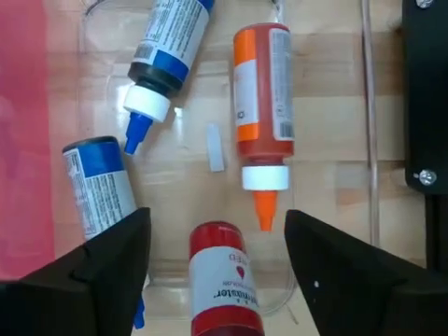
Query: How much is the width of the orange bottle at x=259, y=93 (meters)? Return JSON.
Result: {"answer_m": 0.032}
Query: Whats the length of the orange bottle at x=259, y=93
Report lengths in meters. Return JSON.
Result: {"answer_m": 0.120}
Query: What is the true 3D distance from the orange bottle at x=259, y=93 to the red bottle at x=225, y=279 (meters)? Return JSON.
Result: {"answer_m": 0.102}
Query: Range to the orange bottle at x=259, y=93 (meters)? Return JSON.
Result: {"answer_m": 0.173}
